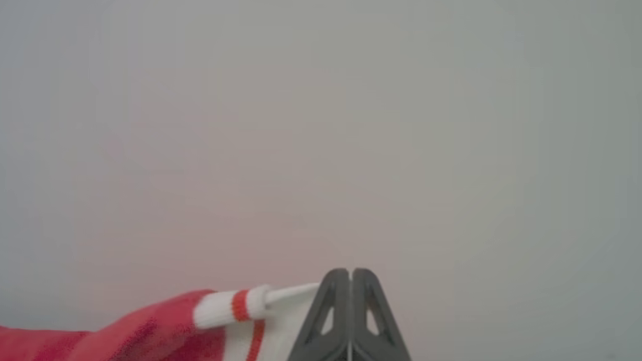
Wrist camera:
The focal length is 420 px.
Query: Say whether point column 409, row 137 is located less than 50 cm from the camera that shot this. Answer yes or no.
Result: yes
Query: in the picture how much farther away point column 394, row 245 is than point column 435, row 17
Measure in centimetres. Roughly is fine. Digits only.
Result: 6
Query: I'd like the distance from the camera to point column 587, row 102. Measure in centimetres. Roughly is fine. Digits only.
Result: 24
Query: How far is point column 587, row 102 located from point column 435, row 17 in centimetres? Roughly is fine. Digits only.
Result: 10
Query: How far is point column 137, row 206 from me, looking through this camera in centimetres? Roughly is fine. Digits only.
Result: 32
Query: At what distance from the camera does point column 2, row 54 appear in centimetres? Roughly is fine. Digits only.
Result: 29
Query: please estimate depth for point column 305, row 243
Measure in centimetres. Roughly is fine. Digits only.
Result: 31
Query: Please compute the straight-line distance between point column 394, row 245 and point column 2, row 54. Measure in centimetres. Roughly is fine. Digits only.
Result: 30
